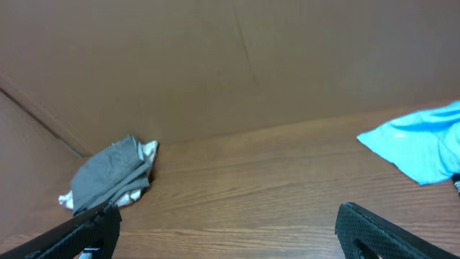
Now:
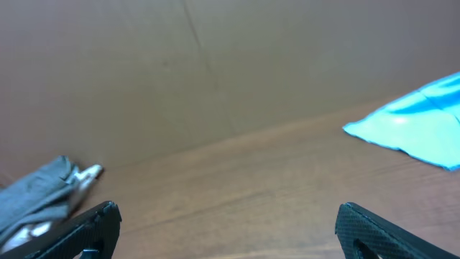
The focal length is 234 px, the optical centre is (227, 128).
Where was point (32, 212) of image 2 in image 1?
[127, 183]
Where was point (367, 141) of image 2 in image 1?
[373, 151]
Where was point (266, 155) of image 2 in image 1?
[296, 150]
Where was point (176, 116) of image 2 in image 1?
[223, 110]
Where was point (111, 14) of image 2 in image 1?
[176, 33]
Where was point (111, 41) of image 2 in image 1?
[175, 53]
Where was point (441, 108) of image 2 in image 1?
[432, 132]
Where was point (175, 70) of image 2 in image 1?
[226, 77]
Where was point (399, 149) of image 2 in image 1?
[393, 162]
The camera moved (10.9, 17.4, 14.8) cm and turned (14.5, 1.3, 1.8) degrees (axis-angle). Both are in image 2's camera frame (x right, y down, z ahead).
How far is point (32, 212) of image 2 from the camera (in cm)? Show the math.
Match in image 1: (127, 183)
Lens distortion: small
Without the rotation = (127, 183) rotated by (-14.5, -1.3, -1.8) degrees = (113, 256)
Parallax in x = 113 - 32 = 81 px
Pixels from centre = 113 - 227 = -114 px
Depth = (focal length * move right - pixels from centre * move ahead) / parallax = (234 * 10.9 - (-114) * 14.8) / 81 = (2550.6 - (-1687.2)) / 81 = 4237.8 / 81 = 52.3 cm
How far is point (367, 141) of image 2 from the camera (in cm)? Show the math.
Match in image 1: (373, 151)
Lens distortion: small
Without the rotation = (373, 151) rotated by (-14.5, -1.3, -1.8) degrees = (375, 208)
Parallax in y = 208 - 141 = 67 px
Pixels from centre = 208 - 128 = 80 px
Depth = (focal length * move down - pixels from centre * move ahead) / parallax = (234 * 17.4 - 80 * 14.8) / 67 = (4071.6 - 1184) / 67 = 2887.6 / 67 = 43.1 cm
